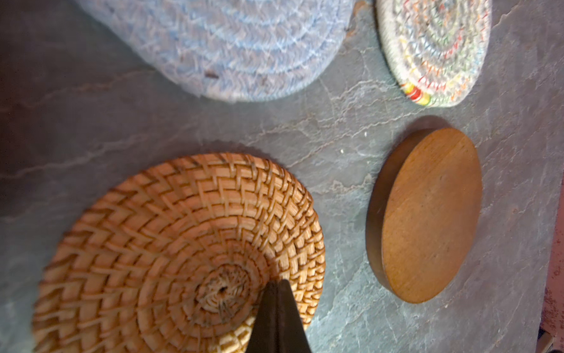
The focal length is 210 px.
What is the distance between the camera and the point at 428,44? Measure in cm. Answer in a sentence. The point at 428,44 lies at roughly 12.4cm from the camera.
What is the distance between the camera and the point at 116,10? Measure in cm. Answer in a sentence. The point at 116,10 lies at roughly 6.0cm from the camera.
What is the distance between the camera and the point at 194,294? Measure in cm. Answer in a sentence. The point at 194,294 lies at roughly 7.9cm from the camera.
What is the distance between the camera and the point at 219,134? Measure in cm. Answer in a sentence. The point at 219,134 lies at roughly 8.4cm from the camera.
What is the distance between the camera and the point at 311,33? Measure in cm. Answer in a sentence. The point at 311,33 lies at roughly 8.9cm from the camera.
